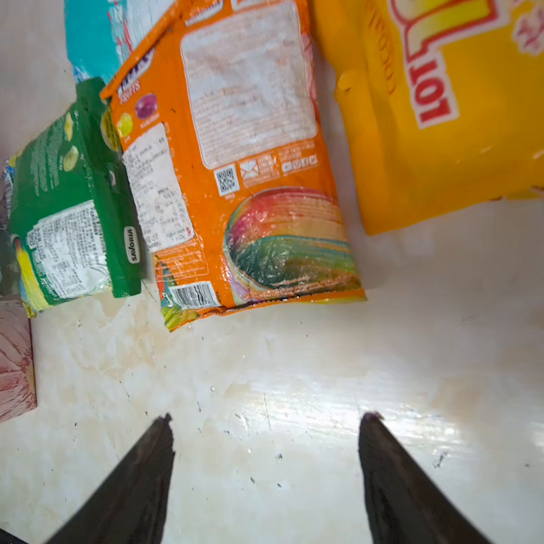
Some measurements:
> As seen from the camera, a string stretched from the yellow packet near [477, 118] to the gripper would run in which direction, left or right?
left
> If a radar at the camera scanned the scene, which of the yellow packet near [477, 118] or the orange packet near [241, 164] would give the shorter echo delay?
the yellow packet
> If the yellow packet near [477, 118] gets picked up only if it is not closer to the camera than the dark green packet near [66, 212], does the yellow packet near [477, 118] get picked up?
no
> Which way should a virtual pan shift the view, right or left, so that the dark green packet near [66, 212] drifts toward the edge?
right
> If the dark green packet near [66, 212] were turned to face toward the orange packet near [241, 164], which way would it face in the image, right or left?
right
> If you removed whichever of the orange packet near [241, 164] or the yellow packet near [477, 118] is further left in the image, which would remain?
the yellow packet
